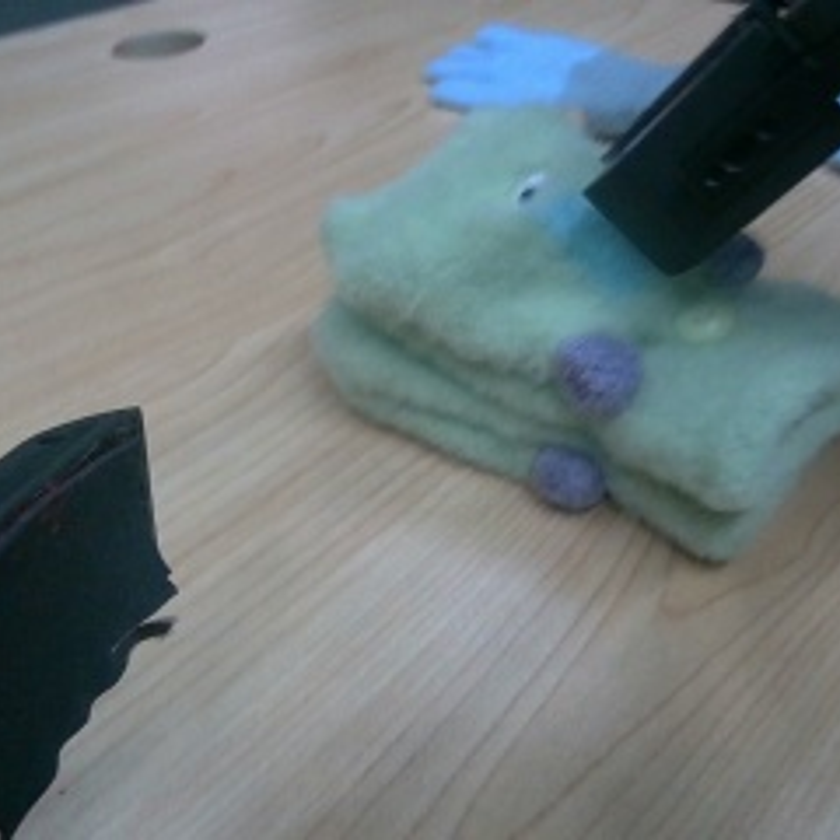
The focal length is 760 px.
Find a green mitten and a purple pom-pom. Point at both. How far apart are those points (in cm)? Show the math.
Green mitten: pixel (652, 390), depth ≈ 14.3 cm
Purple pom-pom: pixel (596, 358), depth ≈ 14.1 cm
Offset in the image plane ≈ 1.2 cm
Depth offset = 14.3 - 14.1 = 0.2 cm
Straight-line distance = √(offset in the image plane² + depth offset²) = √(1.2² + 0.2²) = 1.2 cm
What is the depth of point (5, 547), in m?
0.065
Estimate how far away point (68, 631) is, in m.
0.073
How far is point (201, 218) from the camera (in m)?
0.263
